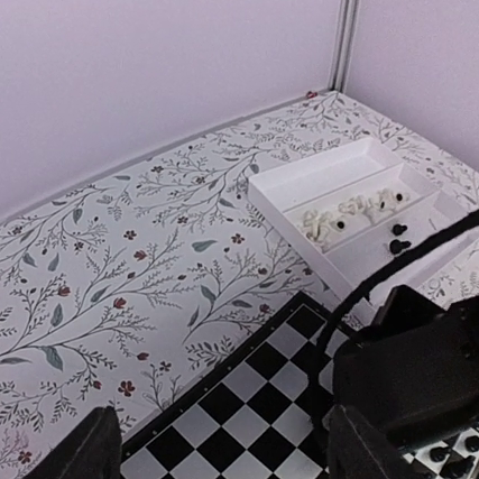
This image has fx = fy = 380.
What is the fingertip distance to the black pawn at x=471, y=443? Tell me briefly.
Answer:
About 34.2 centimeters.
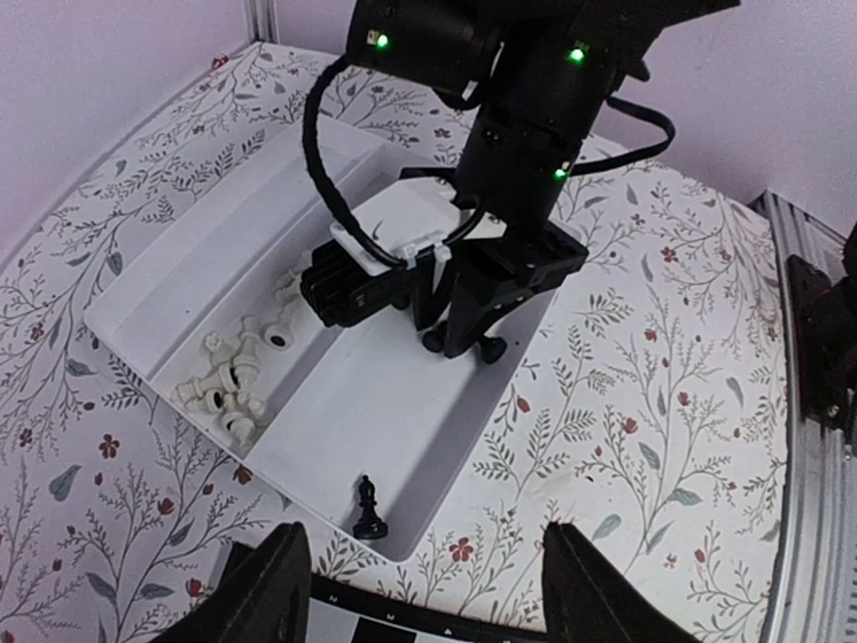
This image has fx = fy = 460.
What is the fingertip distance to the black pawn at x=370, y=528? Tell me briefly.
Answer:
About 15.0 centimeters.
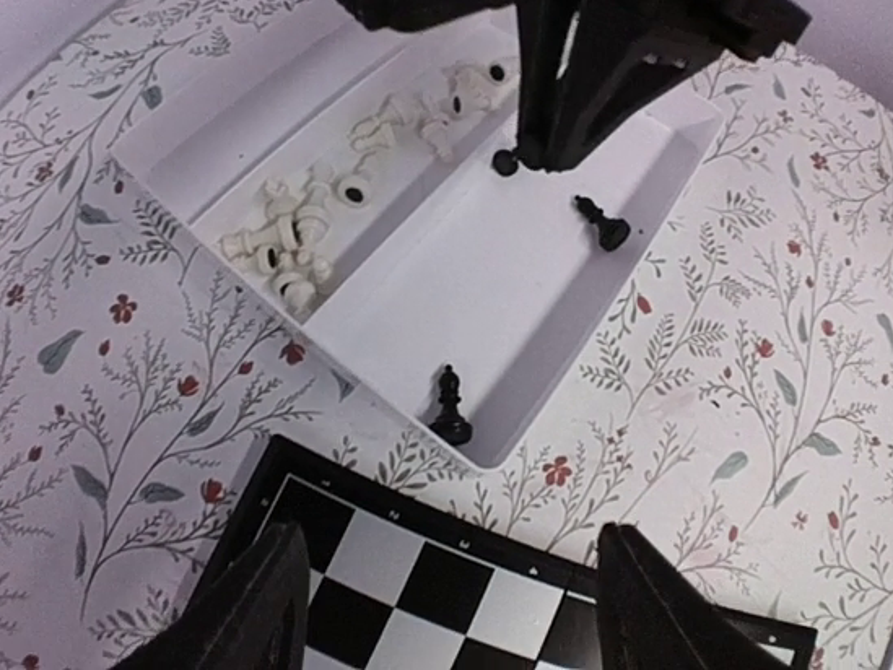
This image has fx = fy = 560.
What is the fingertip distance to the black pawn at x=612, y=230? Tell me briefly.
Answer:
About 23.0 centimeters.
